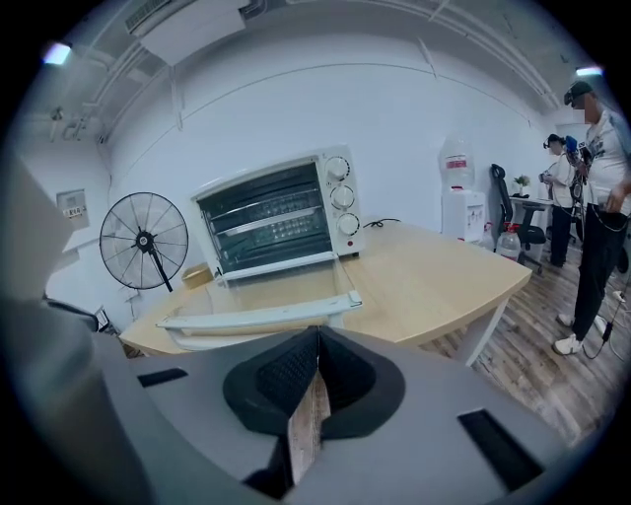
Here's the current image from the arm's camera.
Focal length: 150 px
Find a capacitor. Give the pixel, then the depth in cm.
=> Not in frame
The surface at (x=435, y=213) is it farther from camera than the oven? Yes or no?
=> Yes
